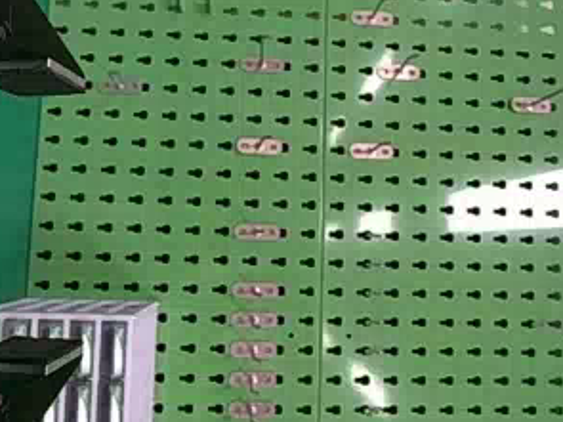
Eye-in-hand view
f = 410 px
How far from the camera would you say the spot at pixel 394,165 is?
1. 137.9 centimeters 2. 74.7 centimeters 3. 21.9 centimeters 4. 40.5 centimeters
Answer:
2. 74.7 centimeters
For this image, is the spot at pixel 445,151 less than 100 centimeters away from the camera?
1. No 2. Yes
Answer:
2. Yes
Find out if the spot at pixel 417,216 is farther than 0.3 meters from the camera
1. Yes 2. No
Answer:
1. Yes
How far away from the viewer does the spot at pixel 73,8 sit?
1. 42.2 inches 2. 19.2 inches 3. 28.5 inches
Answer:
3. 28.5 inches
